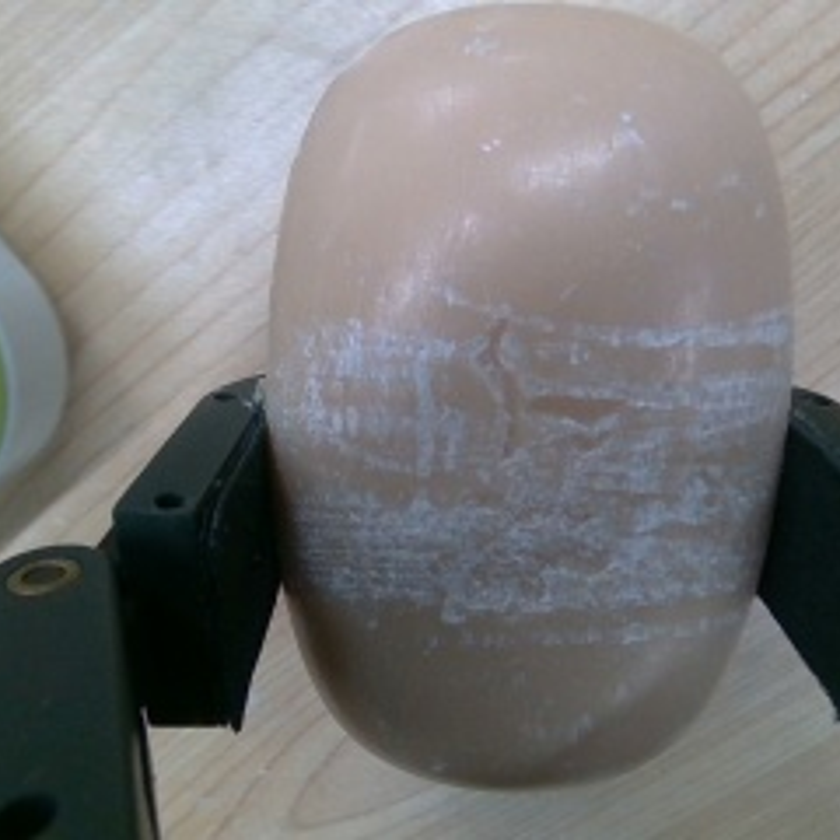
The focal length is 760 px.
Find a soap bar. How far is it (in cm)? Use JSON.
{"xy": [530, 376], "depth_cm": 6.9}
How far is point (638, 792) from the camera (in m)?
0.15
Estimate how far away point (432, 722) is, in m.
0.08
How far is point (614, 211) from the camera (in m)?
0.07
